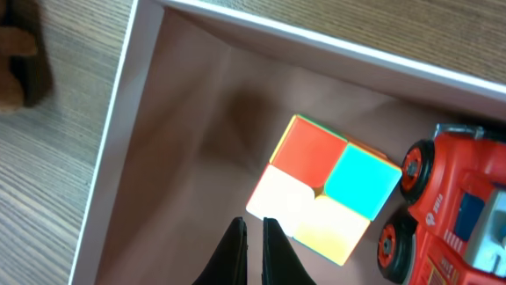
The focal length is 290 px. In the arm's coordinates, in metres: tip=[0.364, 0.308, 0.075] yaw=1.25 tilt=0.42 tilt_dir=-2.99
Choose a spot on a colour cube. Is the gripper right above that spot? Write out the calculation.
Colour cube: at (328, 180)
Spot straight below the gripper: (271, 199)
Gap right in the image ≈ 0.025 m
Gap up in the image ≈ 0.010 m
Image right, in the arm's axes = (cos(yaw), sin(yaw)) = (cos(1.25), sin(1.25)) = (0.315, 0.949)
Image up, in the arm's axes = (-sin(yaw), cos(yaw)) = (-0.949, 0.315)
Move = gap right × image right + gap up × image up = 0.025 × (0.315, 0.949) + 0.010 × (-0.949, 0.315) = (-0.002, 0.027) m
Goal = tip + move = (0.364, 0.308) + (-0.002, 0.027) = (0.362, 0.335) m
Distance to move = √((-0.002)² + 0.027²) = 0.027 m
Lined up (within 0.02 m)? 0.027 ≥ 0.02, so no
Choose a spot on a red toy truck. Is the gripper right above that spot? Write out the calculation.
Red toy truck: at (465, 240)
Spot straight below the gripper: (271, 199)
Gap right in the image ≈ 0.074 m
Gap up in the image ≈ -0.008 m
Image right, in the arm's axes = (cos(yaw), sin(yaw)) = (cos(1.25), sin(1.25)) = (0.315, 0.949)
Image up, in the arm's axes = (-sin(yaw), cos(yaw)) = (-0.949, 0.315)
Move = gap right × image right + gap up × image up = 0.074 × (0.315, 0.949) + (-0.008) × (-0.949, 0.315) = (0.031, 0.068) m
Goal = tip + move = (0.364, 0.308) + (0.031, 0.068) = (0.395, 0.376) m
Distance to move = √(0.031² + 0.068²) = 0.075 m
Lined up (within 0.02 m)? 0.075 ≥ 0.02, so no
